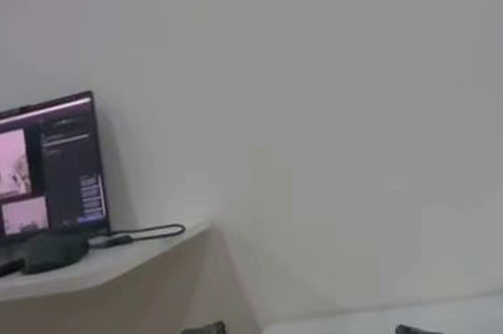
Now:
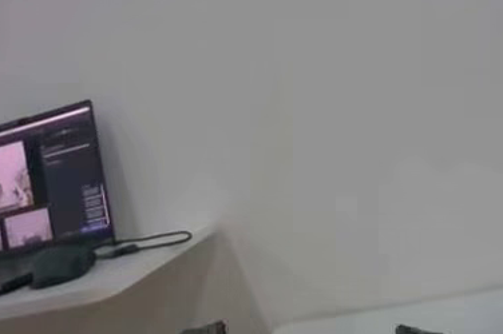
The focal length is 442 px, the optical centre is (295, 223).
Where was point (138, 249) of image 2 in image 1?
[131, 240]
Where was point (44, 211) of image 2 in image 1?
[42, 200]
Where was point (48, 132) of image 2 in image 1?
[49, 122]
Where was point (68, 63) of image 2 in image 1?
[72, 53]
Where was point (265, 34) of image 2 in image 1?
[268, 31]
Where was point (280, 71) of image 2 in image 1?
[281, 69]
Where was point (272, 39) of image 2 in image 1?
[274, 37]
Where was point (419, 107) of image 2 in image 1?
[418, 110]
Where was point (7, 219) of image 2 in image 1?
[4, 206]
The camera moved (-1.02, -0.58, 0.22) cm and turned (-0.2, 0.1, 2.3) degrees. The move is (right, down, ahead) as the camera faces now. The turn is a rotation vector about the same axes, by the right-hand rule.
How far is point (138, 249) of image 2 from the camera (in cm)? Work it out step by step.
In image 1: (131, 240)
Lens distortion: small
Corrected for the turn = (131, 240) rotated by (0.2, -0.1, -2.3) degrees = (131, 245)
Disparity in x = 131 - 138 = -7 px, too small to triangulate
Estimated depth ~ 62.0 cm
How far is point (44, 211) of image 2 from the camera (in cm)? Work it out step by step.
In image 1: (42, 200)
Lens distortion: small
Corrected for the turn = (42, 200) rotated by (0.2, -0.1, -2.3) degrees = (40, 209)
Disparity in x = 40 - 44 = -4 px, too small to triangulate
Estimated depth ~ 78.2 cm
